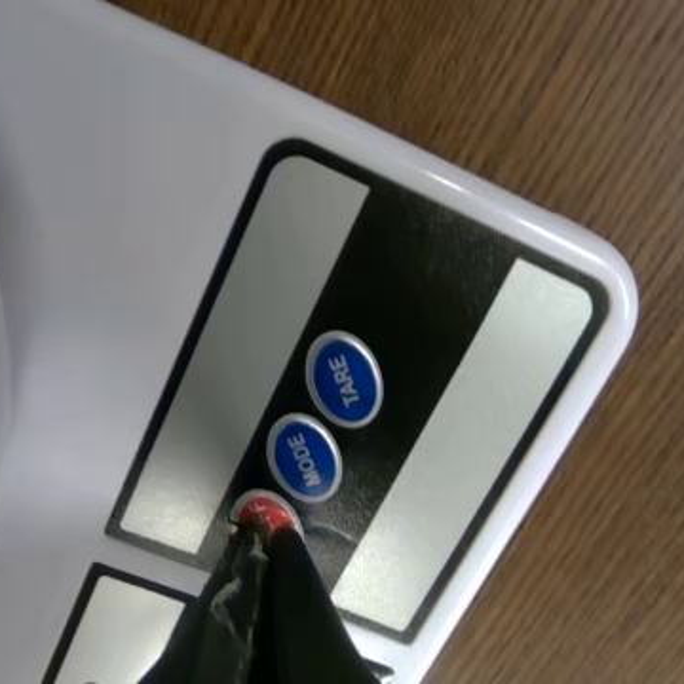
Which side of centre would the white scale located at [221, 225] appear on in a copy of this photo wrongly mirrored left-to-right once, left or right? Answer: right
Would taping a card over the right half of the image leave the white scale located at [221, 225] mostly uncovered? Answer: yes
